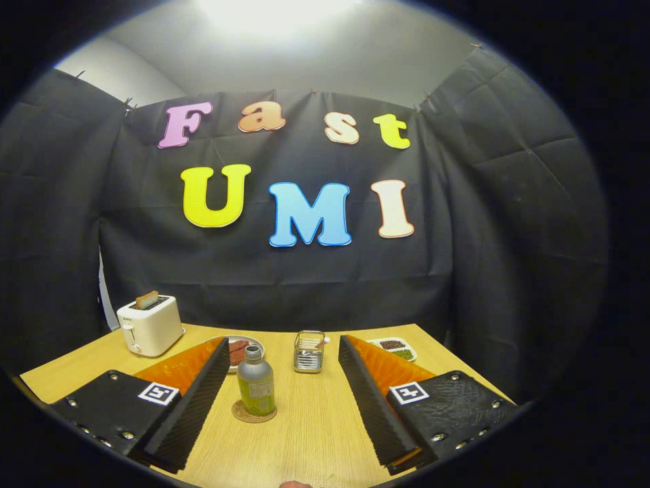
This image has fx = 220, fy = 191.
Query: Checking: how far is the toaster seen at (149, 325) from my camera right now?
Result: 16 inches.
Query: What's the camera depth reading for pixel (345, 140)?
Result: 35 inches.
Query: How far from the camera would you say pixel (443, 315) is?
Result: 33 inches.
Query: For pixel (395, 346) and pixel (301, 289), which is farther from the camera?
Result: Pixel (301, 289).
Query: how far away is pixel (428, 113) from the camera in this shot
Result: 36 inches.
Query: What's the camera depth reading for pixel (363, 106)?
Result: 36 inches.
Query: From pixel (395, 346), how far is the toaster seen at (149, 325)?
Result: 27 inches.
Query: How far is it from pixel (428, 113) over to pixel (332, 209)?
Result: 34 inches.
